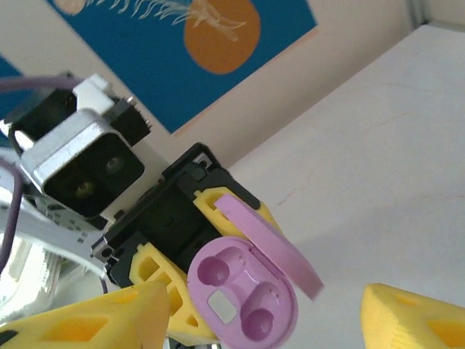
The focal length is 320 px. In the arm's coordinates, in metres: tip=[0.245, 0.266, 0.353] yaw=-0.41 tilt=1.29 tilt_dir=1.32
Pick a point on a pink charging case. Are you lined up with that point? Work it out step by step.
Pink charging case: pixel (239, 285)
Where the gripper would land if lowered vertically: below the image
Gap right in the image ~ -0.032 m
Gap up in the image ~ 0.029 m
Image right, in the arm's axes = (cos(yaw), sin(yaw)) = (cos(-0.41), sin(-0.41)) = (0.917, -0.399)
Image up, in the arm's axes = (-sin(yaw), cos(yaw)) = (0.399, 0.917)
Move = gap right * image right + gap up * image up = -0.032 * (0.917, -0.399) + 0.029 * (0.399, 0.917) = (-0.018, 0.039) m
New position = tip + move = (0.245, 0.266) + (-0.018, 0.039) = (0.227, 0.305) m
Distance to move = sqrt((-0.018)**2 + 0.039**2) = 0.043 m
Lined up (within 0.02 m)? 0.043 >= 0.02, so no
